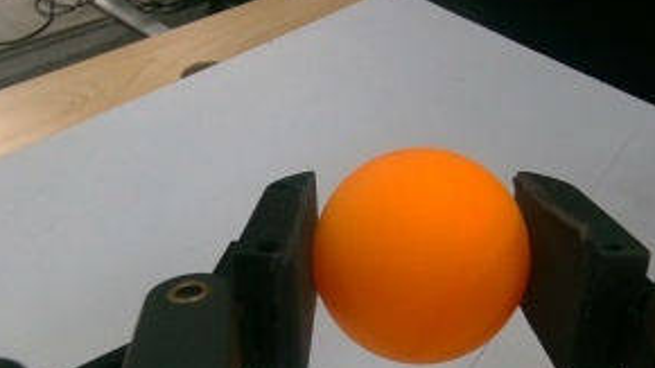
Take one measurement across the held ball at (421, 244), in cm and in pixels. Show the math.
Physical span ~ 4.6 cm
Opposite edges: (421, 147), (421, 362)
Span in pixels = 362 - 147 = 215 px
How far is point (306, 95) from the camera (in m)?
0.39
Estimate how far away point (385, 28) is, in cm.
48.7
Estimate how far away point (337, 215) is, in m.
0.10
